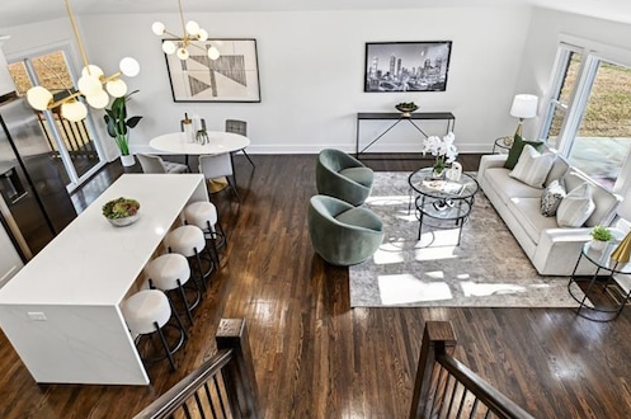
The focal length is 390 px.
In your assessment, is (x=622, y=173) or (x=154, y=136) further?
(x=154, y=136)

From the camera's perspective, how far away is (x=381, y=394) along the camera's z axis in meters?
3.02

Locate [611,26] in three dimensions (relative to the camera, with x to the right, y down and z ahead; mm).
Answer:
(3274, -2028, 4254)

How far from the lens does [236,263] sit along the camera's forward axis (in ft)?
14.8

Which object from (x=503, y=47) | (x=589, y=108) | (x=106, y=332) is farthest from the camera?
(x=503, y=47)

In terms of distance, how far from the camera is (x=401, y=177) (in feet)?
20.8

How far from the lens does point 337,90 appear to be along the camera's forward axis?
6769mm

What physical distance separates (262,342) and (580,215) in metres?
3.49

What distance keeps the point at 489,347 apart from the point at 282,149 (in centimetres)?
505

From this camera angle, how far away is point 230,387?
217 cm

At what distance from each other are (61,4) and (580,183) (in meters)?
6.70

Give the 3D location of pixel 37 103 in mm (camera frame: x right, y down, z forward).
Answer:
(-1640, -625, 2328)

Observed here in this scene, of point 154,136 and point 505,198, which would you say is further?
point 154,136

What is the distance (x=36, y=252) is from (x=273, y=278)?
265 centimetres

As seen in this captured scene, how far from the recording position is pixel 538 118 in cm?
593

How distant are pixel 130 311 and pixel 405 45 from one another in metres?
5.62

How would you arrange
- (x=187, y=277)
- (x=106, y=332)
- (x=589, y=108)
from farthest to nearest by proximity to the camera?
(x=589, y=108)
(x=187, y=277)
(x=106, y=332)

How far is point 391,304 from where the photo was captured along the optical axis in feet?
12.8

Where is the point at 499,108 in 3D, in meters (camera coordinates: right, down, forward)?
(3.23, -1.77, 6.76)

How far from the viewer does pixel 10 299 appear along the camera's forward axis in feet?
8.92

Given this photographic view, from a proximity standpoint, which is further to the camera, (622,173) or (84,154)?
(84,154)

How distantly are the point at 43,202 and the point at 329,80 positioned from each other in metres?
4.54

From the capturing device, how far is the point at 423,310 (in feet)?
12.5
